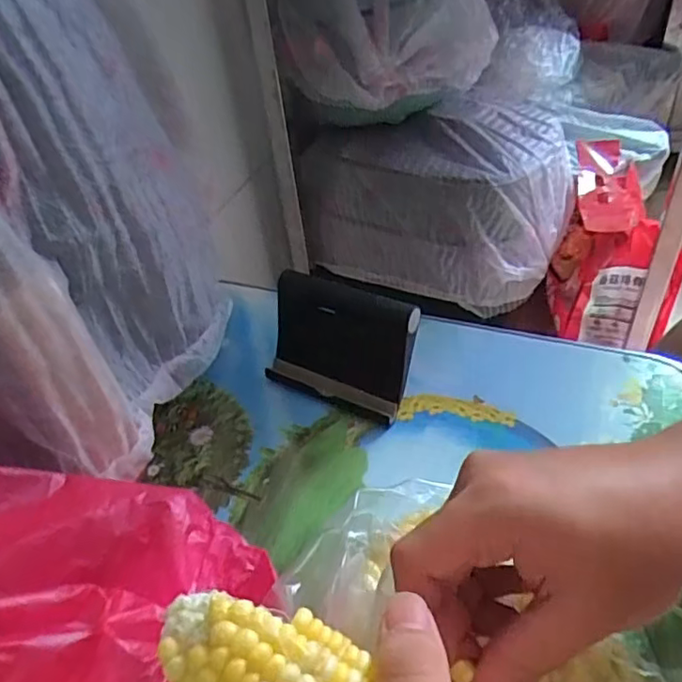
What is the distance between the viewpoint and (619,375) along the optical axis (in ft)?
1.309

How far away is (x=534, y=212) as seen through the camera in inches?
29.99

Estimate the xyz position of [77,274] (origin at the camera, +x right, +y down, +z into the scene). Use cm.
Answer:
(-13.4, -3.4, 30.6)

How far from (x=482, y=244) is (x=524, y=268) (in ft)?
0.303

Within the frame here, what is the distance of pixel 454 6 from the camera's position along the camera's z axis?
0.703 metres

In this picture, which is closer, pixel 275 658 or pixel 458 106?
pixel 275 658

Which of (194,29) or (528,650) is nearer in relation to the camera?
(528,650)

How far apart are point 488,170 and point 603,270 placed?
229 millimetres

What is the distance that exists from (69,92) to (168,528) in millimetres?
209

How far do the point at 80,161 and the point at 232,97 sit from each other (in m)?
0.509

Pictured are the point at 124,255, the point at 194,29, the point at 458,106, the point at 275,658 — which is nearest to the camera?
the point at 275,658

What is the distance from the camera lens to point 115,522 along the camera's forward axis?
10.27 inches

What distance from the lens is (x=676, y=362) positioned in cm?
39.6

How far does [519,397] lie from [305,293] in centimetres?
15.4

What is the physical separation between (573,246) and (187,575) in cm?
83.2

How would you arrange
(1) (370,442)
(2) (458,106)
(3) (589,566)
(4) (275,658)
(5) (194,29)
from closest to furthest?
(4) (275,658), (3) (589,566), (1) (370,442), (5) (194,29), (2) (458,106)

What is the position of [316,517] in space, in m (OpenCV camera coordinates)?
(-0.014, 0.099, 0.339)

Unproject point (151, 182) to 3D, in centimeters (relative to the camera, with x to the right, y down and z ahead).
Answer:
(-10.8, -9.0, 34.3)

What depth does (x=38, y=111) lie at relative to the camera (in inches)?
10.83

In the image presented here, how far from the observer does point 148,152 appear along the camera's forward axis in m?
0.345

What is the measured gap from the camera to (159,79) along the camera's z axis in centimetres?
40.6

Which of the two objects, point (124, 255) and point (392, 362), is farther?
point (392, 362)

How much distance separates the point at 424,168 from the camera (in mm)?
749
